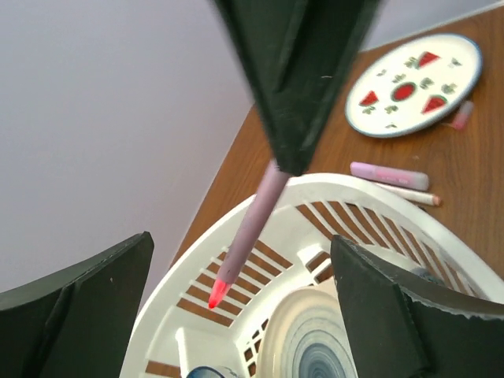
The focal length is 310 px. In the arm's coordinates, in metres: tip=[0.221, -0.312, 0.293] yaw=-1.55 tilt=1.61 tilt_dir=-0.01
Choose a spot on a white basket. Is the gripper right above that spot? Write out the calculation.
White basket: at (179, 336)
Going straight down, the gripper lands at: (244, 245)
Error right in the picture ≈ -0.277 m
Error up in the picture ≈ 0.062 m (measured parallel to the ground, though from here the point appears below the landing spot)
Picture right, in the arm's axes = (cos(yaw), sin(yaw)) = (cos(-1.55), sin(-1.55)) = (0.021, -1.000)
Picture up, in the arm's axes = (-sin(yaw), cos(yaw)) = (1.000, 0.021)
Move = error right * picture right + error up * picture up = -0.277 * (0.021, -1.000) + 0.062 * (1.000, 0.021) = (0.056, 0.278) m
Goal = tip + move = (0.221, -0.312) + (0.056, 0.278) = (0.277, -0.034) m
Distance to move = sqrt(0.056^2 + 0.278^2) = 0.284 m
Lined up (within 0.02 m)? 0.284 >= 0.02, so no
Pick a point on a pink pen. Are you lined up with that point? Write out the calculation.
Pink pen: at (399, 177)
Going straight down, the gripper lands at: (244, 245)
Error right in the picture ≈ 0.043 m
Error up in the picture ≈ 0.215 m
Picture right, in the arm's axes = (cos(yaw), sin(yaw)) = (cos(-1.55), sin(-1.55)) = (0.021, -1.000)
Picture up, in the arm's axes = (-sin(yaw), cos(yaw)) = (1.000, 0.021)
Move = error right * picture right + error up * picture up = 0.043 * (0.021, -1.000) + 0.215 * (1.000, 0.021) = (0.216, -0.038) m
Goal = tip + move = (0.221, -0.312) + (0.216, -0.038) = (0.437, -0.350) m
Distance to move = sqrt(0.216^2 + (-0.038)^2) = 0.219 m
Lined up (within 0.02 m)? 0.219 >= 0.02, so no
